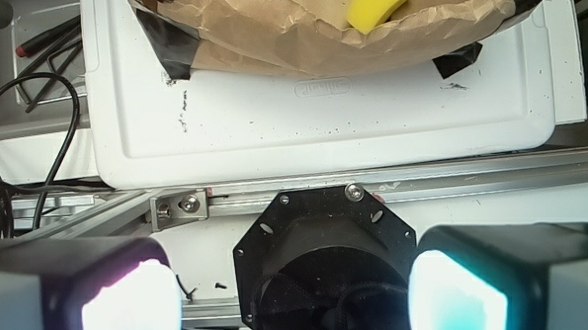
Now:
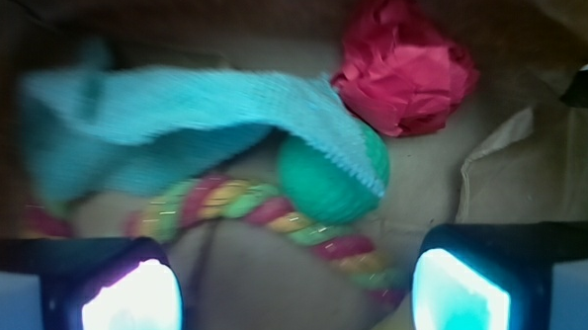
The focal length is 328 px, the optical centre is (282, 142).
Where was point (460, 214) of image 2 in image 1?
out of view
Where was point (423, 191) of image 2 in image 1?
out of view
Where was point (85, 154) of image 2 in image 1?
out of view
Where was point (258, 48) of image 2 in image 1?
out of view
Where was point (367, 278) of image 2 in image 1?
out of view
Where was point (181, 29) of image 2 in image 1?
out of view
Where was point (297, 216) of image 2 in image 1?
out of view
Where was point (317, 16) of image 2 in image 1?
out of view
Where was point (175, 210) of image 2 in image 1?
out of view
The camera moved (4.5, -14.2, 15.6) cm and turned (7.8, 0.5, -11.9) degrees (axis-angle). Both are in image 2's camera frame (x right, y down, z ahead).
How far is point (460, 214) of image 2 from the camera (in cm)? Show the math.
Same point in image 1: out of view, so can't triangulate
Depth by eye ≈ 12.8 cm
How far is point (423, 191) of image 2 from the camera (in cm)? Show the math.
Same point in image 1: out of view, so can't triangulate
Depth by eye ≈ 13.2 cm
